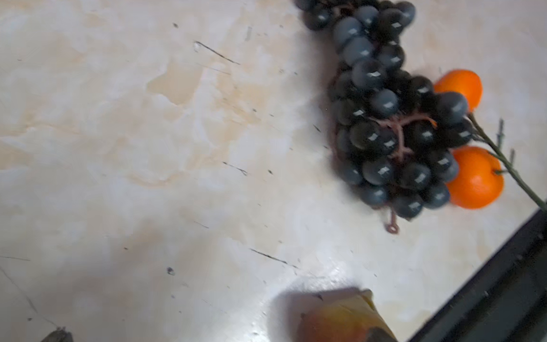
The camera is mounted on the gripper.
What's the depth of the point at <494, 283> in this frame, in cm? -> 27.3 centimeters.
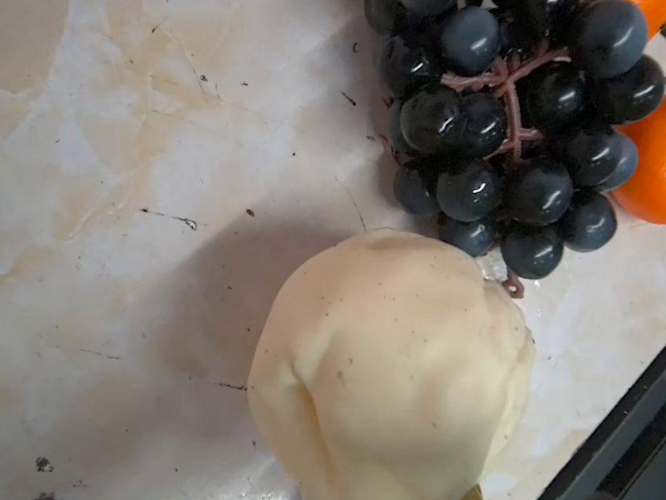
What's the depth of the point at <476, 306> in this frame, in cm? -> 12.2 centimeters.
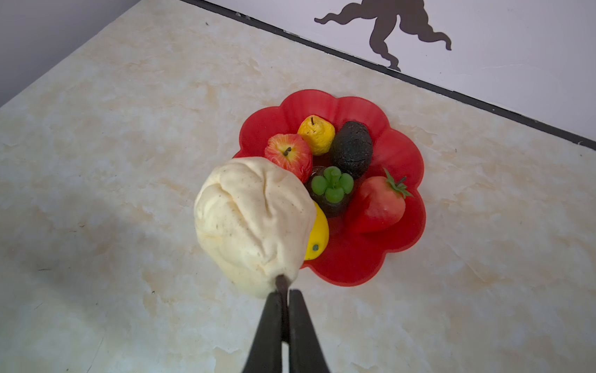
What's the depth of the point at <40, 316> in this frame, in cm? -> 26.8 centimeters.
